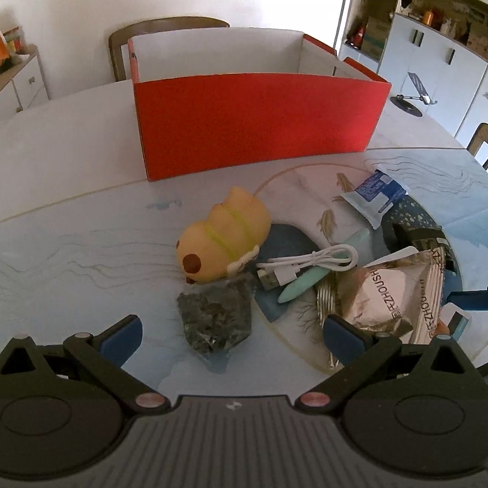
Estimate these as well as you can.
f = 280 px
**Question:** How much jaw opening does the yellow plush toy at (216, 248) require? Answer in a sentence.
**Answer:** Side to side, the width of the yellow plush toy at (216, 248) is about 4.1 cm.

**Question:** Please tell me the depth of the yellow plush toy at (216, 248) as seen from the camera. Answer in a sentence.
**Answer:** From the viewpoint of this photo, the yellow plush toy at (216, 248) is 18.4 cm away.

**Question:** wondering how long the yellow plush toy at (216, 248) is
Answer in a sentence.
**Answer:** At its longest, the yellow plush toy at (216, 248) measures roughly 7.6 cm.

